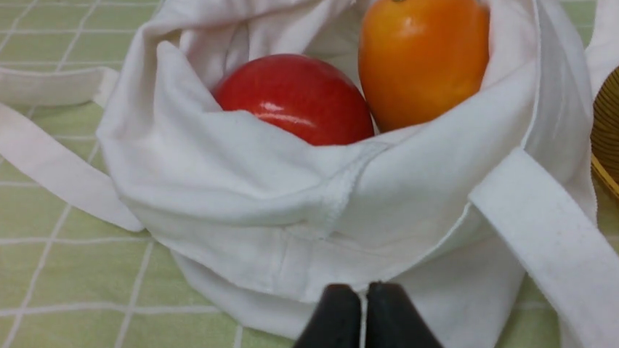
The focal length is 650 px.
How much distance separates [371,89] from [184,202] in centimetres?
9.5

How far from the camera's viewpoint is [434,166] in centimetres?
22.7

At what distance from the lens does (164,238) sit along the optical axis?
0.271 meters

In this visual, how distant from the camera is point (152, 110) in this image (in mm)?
286

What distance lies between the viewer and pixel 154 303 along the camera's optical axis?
1.009ft

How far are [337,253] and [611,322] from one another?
96mm

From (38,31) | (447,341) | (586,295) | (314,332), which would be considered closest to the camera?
(314,332)

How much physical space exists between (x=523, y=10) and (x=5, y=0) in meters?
0.444

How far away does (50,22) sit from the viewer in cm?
51.6

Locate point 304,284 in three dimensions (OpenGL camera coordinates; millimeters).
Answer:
(-2, -42, -251)

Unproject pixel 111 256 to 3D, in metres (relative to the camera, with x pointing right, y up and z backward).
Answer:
(-0.097, -0.041, -0.331)

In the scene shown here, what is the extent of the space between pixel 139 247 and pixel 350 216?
148 millimetres

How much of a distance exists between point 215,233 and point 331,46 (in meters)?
0.142

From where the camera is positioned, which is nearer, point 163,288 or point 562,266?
point 562,266

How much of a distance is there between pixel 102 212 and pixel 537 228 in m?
0.230

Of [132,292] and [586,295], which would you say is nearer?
[586,295]

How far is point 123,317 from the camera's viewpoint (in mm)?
303

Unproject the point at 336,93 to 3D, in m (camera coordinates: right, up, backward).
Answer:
(0.012, 0.035, -0.287)

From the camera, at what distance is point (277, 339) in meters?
0.287

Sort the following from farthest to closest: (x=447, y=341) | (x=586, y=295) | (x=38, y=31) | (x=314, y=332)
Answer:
(x=38, y=31) > (x=447, y=341) > (x=586, y=295) > (x=314, y=332)

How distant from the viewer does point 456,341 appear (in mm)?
258

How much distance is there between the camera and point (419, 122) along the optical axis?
0.282 m
